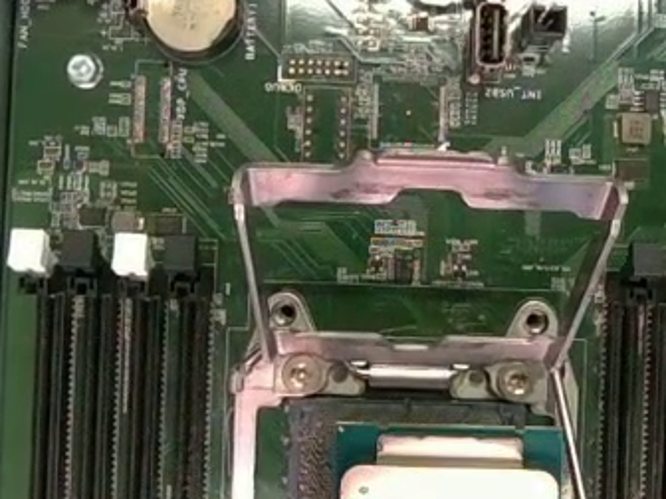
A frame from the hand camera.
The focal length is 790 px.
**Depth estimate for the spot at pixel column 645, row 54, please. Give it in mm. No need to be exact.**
around 173 mm

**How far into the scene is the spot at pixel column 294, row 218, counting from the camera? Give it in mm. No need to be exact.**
around 177 mm

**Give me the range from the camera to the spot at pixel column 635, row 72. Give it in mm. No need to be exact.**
around 173 mm

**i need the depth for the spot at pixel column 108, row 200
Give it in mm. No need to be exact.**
around 180 mm

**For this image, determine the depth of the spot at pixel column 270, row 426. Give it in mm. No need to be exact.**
around 176 mm

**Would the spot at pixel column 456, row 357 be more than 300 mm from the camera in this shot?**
no

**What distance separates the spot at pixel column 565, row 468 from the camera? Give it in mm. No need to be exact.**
around 165 mm

